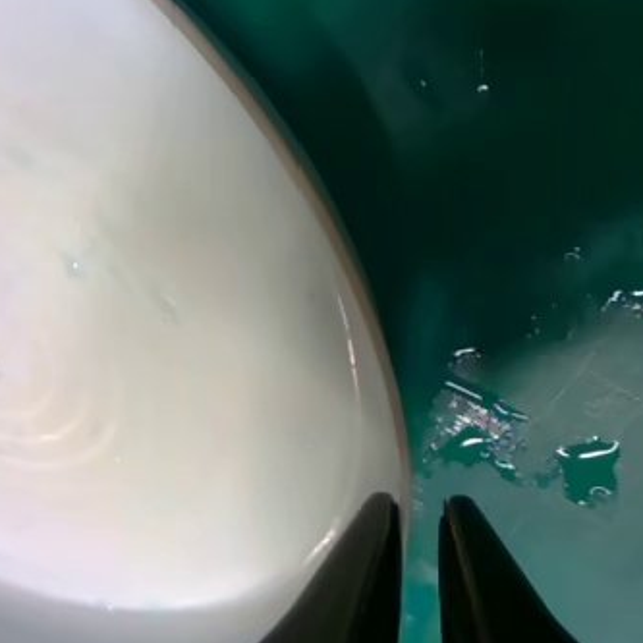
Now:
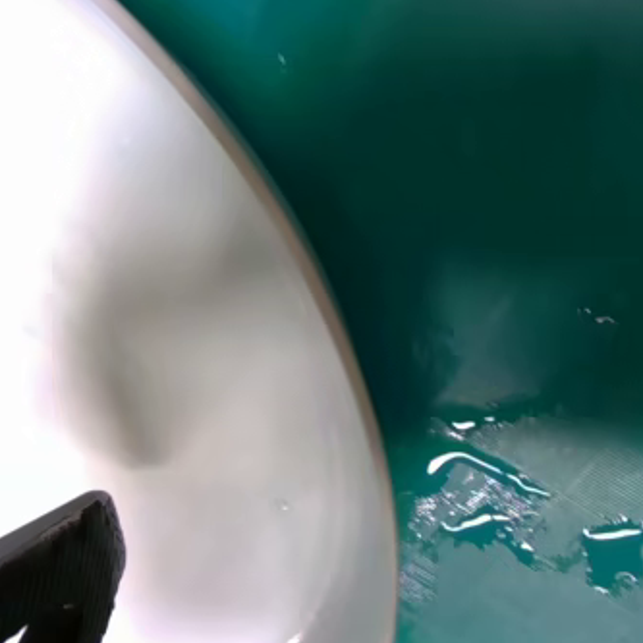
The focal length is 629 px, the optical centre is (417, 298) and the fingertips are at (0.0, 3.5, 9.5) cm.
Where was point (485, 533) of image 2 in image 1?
[471, 453]
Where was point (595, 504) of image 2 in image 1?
[569, 426]
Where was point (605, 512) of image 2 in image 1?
[578, 433]
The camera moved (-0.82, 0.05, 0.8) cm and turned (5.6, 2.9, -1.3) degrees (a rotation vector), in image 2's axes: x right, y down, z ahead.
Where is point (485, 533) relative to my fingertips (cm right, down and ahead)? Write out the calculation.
Match in image 1: (471, 453)
Lens distortion: small
Without the rotation = (471, 453) rotated by (-5.6, -2.9, 1.3) degrees = (436, 520)
Shift in x = 436 − 485 = -49 px
Pixels from centre = 436 − 417 = 19 px
Depth = (focal length × move right − pixels from centre × move ahead) ÷ shift = (629 × (-0.82) − 19 × 0.8) ÷ (-49) = (-515.78 − 15.2) ÷ (-49) = -530.98 ÷ (-49) = 10.8 cm
Right of the camera = (x − centre x) × depth ÷ focal length = (485 − 417) × 10.8 ÷ 629 = 1.2 cm
Down from the camera = (y − centre y) × depth ÷ focal length = (533 − 298) × 10.8 ÷ 629 = 4.0 cm
From the fingertips = (right, down, depth) − fingertips = (1.2, 4.0, 10.8) − (0.0, 3.5, 9.5) = (1.2, 0.5, 1.3) cm
Between the fingers? maybe
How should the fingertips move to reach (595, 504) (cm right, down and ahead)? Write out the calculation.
Match in image 1: (569, 426)
Lens distortion: small
Without the rotation = (569, 426) rotated by (-5.6, -2.9, 1.3) degrees = (535, 493)
Shift in x = 535 − 595 = -60 px
Pixels from centre = 535 − 417 = 118 px
Depth = (focal length × move right − pixels from centre × move ahead) ÷ shift = (629 × (-0.82) − 118 × 0.8) ÷ (-60) = (-515.78 − 94.4) ÷ (-60) = -610.18 ÷ (-60) = 10.2 cm
Right of the camera = (x − centre x) × depth ÷ focal length = (595 − 417) × 10.2 ÷ 629 = 2.9 cm
Down from the camera = (y − centre y) × depth ÷ focal length = (504 − 298) × 10.2 ÷ 629 = 3.3 cm
From the fingertips = (right, down, depth) − fingertips = (2.9, 3.3, 10.2) − (0.0, 3.5, 9.5) = (2.9, -0.2, 0.7) cm
Between the fingers? maybe
